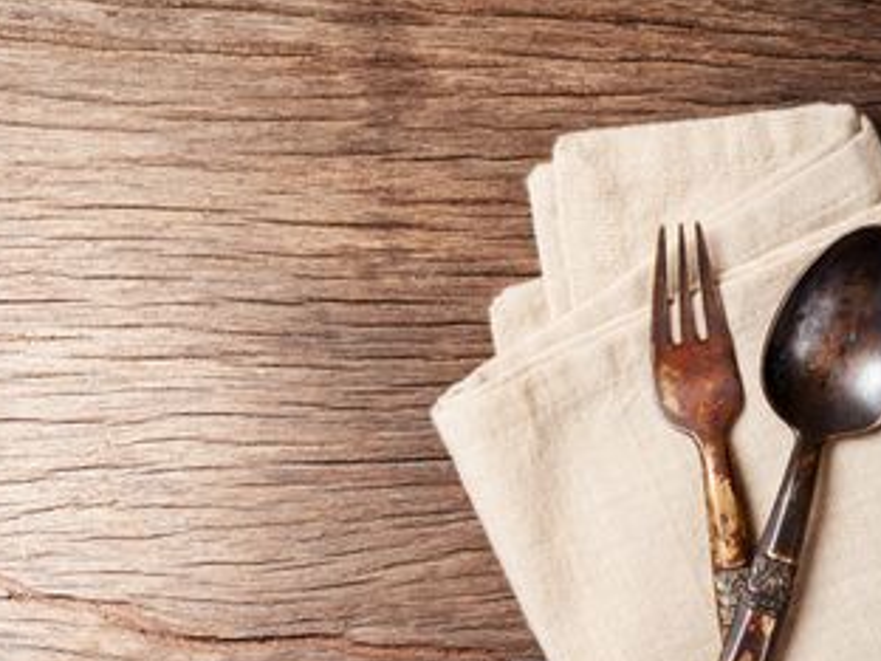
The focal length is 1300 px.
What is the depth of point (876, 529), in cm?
32.6
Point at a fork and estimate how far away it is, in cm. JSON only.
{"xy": [710, 422], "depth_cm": 33.2}
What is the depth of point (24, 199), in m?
0.380
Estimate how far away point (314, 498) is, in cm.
36.2
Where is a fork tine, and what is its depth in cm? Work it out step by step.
Location: (662, 295)
Endpoints: (659, 227), (662, 346)
Size in the image = √((662 − 659)² + (346 − 227)²) = 119 px
True size ≈ 3.1 cm
Distance from the camera = focal length × true size ÷ size in the image = 1300 × 3.1 ÷ 119 = 33.9 cm
